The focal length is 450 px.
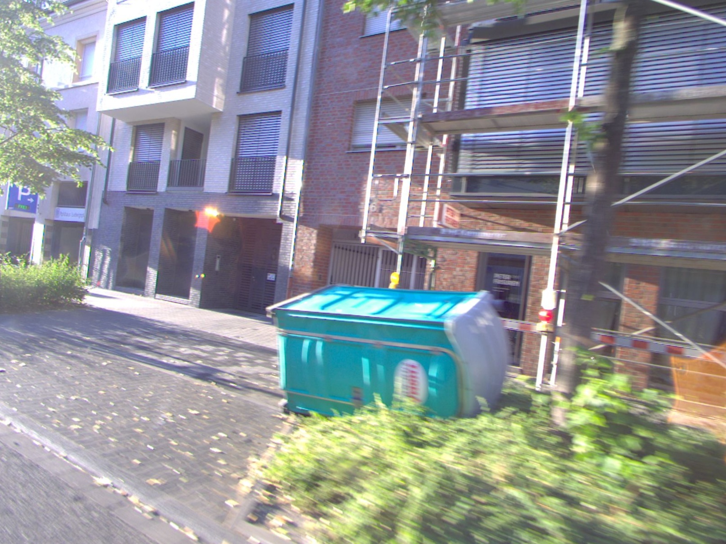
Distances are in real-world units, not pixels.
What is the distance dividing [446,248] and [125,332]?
6.30m

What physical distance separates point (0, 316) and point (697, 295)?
12.8 m

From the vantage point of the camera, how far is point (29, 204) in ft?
61.6

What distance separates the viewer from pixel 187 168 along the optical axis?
1532 centimetres

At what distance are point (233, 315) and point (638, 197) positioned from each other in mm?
10573

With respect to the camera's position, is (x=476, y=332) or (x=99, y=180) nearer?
(x=476, y=332)

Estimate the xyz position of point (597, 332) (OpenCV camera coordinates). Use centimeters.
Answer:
(175, 43, 324)

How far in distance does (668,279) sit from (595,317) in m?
7.64

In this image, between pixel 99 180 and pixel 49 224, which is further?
pixel 49 224

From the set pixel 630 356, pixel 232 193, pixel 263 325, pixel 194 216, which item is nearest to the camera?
pixel 630 356

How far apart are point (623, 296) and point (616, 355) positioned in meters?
1.06

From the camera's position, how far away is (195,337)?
875cm

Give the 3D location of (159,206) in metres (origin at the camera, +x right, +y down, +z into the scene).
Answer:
(-6.65, -2.04, 15.06)

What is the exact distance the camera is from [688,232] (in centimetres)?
729

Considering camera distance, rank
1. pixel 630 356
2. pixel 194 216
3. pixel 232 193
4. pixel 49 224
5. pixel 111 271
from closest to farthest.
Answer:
pixel 630 356, pixel 232 193, pixel 194 216, pixel 111 271, pixel 49 224

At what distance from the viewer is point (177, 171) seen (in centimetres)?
1514

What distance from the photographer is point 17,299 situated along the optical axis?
9383 millimetres

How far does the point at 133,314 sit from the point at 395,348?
907 centimetres

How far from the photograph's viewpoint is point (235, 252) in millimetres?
14648

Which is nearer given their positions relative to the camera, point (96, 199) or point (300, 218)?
point (300, 218)

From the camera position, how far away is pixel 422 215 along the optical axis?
390 inches

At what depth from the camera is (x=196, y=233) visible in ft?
49.3

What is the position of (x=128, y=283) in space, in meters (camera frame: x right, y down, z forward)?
(-8.37, 0.40, 16.47)
